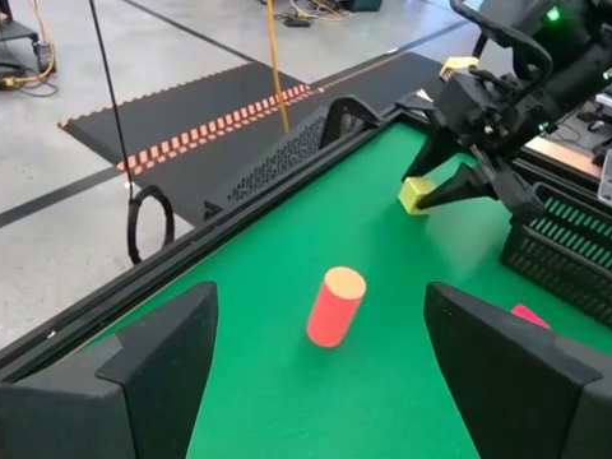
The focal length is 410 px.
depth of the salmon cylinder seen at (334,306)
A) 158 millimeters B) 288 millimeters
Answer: B
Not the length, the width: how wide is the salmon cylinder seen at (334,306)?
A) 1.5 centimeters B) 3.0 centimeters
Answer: B
